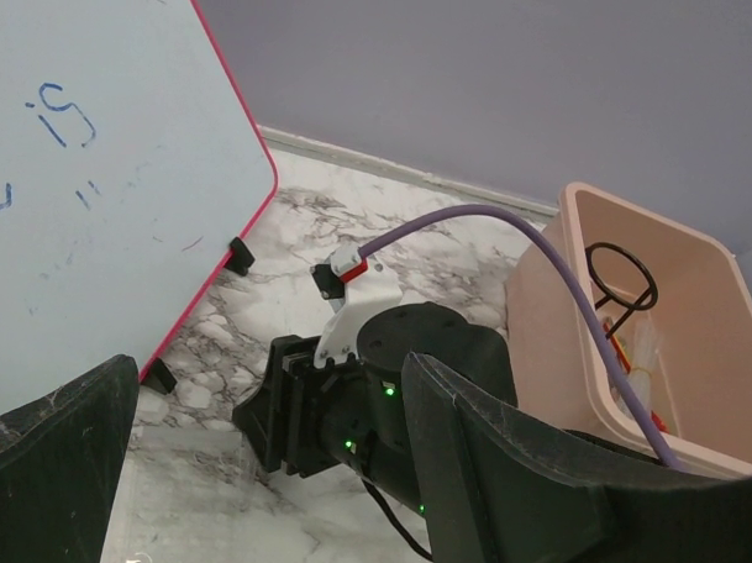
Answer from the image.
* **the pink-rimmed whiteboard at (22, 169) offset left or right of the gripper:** 6.8 in left
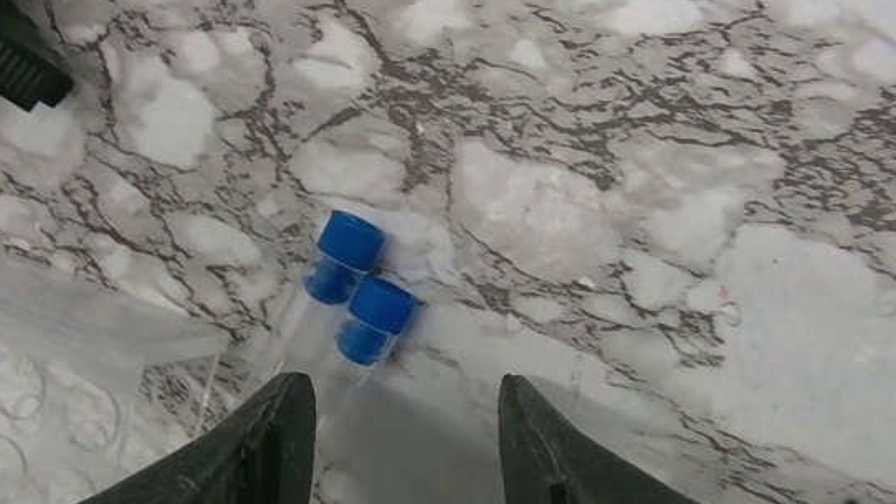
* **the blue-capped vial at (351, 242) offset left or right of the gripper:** 0.4 in left
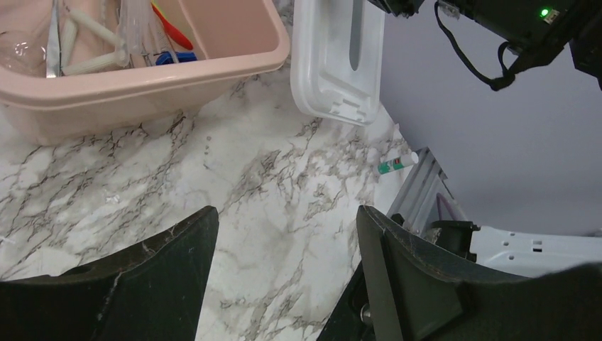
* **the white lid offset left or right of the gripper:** 1.8 in right
